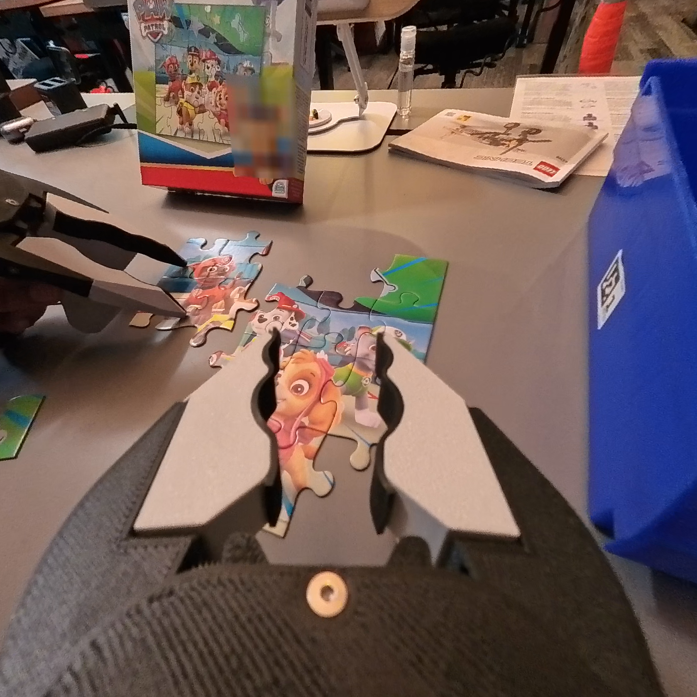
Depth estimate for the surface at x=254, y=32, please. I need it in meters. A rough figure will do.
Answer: 0.30
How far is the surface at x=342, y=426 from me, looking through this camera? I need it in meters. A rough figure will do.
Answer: 0.20
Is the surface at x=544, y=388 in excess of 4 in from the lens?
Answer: yep
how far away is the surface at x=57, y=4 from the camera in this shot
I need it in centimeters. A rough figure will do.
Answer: 157
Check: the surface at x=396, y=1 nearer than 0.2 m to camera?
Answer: nope
